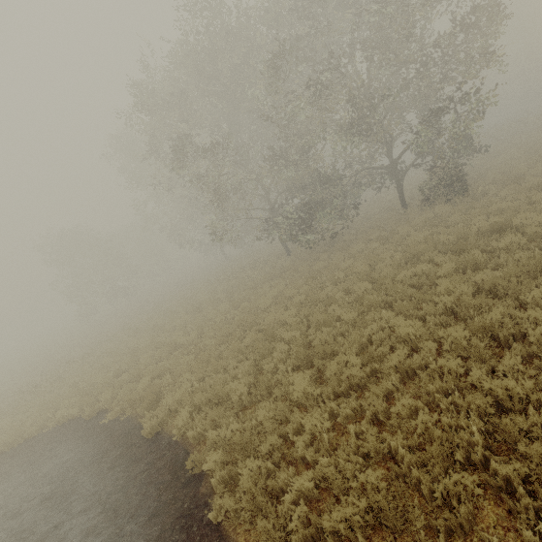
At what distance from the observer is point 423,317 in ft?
26.1

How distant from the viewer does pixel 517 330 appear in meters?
5.96

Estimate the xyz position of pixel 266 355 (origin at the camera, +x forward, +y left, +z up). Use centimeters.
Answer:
(970, 15, -266)

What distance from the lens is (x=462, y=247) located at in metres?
10.6

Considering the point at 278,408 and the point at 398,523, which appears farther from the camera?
the point at 278,408

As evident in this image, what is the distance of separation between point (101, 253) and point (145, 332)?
82.0 ft

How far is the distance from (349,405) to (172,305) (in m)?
22.4

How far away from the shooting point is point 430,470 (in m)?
4.23

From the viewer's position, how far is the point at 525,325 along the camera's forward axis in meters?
5.84

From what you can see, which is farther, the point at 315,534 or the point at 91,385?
the point at 91,385

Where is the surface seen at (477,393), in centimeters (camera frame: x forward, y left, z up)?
(468, -314, -186)

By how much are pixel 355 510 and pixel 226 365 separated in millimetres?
6698

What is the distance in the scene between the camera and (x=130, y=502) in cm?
666

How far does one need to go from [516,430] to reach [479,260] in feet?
19.9

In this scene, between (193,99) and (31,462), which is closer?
(31,462)

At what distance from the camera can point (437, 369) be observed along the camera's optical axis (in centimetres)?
574

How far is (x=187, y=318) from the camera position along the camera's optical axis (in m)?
18.5

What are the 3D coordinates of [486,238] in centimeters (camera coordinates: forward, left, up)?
(1047, -727, 110)

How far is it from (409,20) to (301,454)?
1765 cm

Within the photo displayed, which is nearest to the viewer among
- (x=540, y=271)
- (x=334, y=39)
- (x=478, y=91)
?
(x=540, y=271)

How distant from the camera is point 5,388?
22946 mm

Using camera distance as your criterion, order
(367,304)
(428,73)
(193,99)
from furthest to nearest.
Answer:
(193,99) → (428,73) → (367,304)
